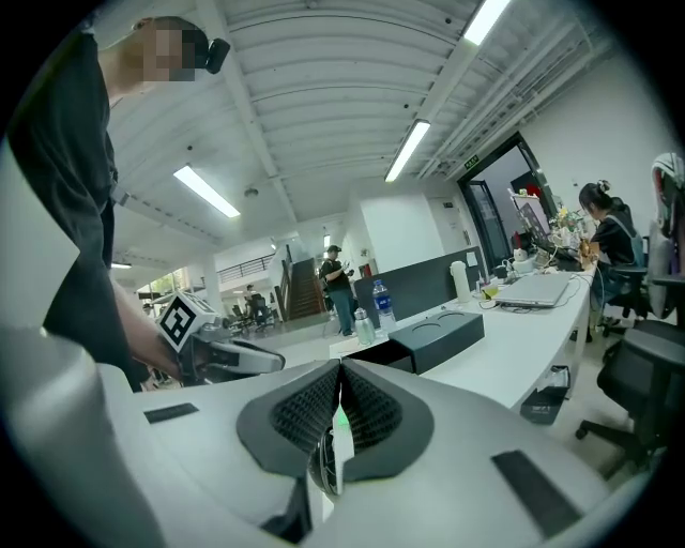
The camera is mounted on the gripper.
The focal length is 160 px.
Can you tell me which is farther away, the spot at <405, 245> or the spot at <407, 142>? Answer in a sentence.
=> In terms of distance to the camera, between the spot at <405, 245> and the spot at <407, 142> the larger belongs to the spot at <405, 245>.
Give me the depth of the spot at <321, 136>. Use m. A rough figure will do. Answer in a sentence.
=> By my estimate, the spot at <321, 136> is 1.7 meters from the camera.
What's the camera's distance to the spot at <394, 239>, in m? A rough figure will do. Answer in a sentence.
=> The range from the camera to the spot at <394, 239> is 2.7 meters.
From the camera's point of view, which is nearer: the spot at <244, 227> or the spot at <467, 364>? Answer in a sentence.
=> Comparing how far the spot at <244, 227> and the spot at <467, 364> are from the camera, the nearer is the spot at <467, 364>.
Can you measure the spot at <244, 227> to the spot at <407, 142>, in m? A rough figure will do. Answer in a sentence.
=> From the spot at <244, 227> to the spot at <407, 142> it is 3.4 meters.
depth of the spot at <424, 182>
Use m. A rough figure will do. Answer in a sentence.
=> From where the picture was taken, the spot at <424, 182> is about 2.9 meters away.
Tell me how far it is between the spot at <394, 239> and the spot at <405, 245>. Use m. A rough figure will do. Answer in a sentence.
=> The direct distance between the spot at <394, 239> and the spot at <405, 245> works out to 0.2 meters.
